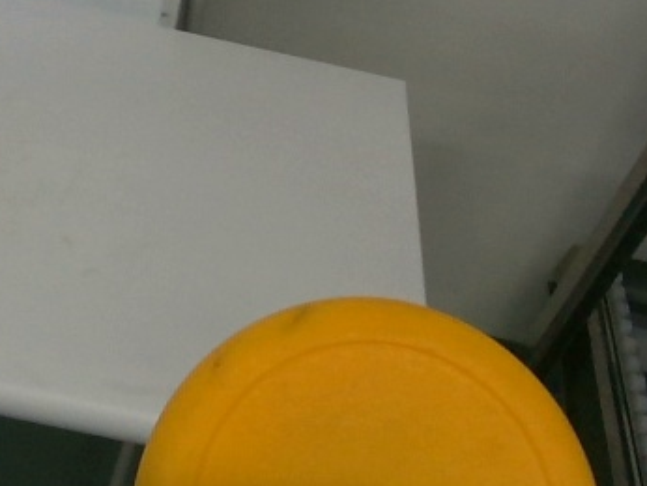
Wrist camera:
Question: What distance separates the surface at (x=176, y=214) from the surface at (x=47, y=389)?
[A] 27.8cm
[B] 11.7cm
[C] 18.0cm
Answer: C

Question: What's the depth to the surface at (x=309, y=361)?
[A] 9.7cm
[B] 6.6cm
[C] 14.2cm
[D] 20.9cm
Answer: B

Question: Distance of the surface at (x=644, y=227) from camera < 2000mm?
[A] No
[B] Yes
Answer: B

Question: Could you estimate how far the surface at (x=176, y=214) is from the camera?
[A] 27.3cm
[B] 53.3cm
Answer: B

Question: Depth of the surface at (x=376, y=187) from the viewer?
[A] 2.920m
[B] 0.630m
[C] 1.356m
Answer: B

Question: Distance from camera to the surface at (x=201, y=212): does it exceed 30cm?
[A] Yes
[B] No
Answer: A

